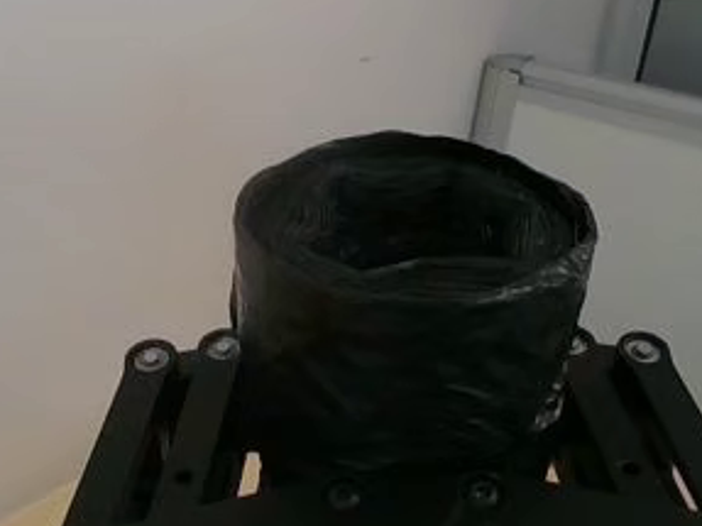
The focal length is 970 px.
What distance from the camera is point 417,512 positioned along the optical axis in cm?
12.9

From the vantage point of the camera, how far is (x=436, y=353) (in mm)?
129

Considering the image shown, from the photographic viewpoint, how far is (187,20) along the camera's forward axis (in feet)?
1.341

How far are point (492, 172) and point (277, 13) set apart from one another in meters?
0.320

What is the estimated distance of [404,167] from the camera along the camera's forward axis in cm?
16.1

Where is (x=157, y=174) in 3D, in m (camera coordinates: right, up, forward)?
(-0.087, 0.040, 0.436)

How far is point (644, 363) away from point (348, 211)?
5.4 cm

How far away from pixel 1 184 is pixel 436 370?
11.13 inches

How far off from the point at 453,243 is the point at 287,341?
3.9 centimetres

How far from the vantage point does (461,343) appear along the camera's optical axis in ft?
0.422

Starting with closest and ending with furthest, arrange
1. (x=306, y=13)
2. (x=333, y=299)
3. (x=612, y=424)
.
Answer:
(x=333, y=299) → (x=612, y=424) → (x=306, y=13)

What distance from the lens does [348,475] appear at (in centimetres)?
13.5

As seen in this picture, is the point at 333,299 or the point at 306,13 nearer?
the point at 333,299

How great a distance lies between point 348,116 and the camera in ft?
1.799

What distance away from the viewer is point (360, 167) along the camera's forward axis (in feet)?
0.524

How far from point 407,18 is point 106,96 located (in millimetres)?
232

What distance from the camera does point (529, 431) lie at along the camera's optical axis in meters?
0.143

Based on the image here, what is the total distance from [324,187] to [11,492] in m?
0.346

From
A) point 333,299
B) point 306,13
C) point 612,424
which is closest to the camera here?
point 333,299

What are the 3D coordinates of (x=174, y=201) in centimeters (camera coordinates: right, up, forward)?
(-8.2, 2.9, 45.2)

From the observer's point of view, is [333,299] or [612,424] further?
[612,424]

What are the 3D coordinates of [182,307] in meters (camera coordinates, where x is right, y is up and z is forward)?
(-0.084, -0.021, 0.487)
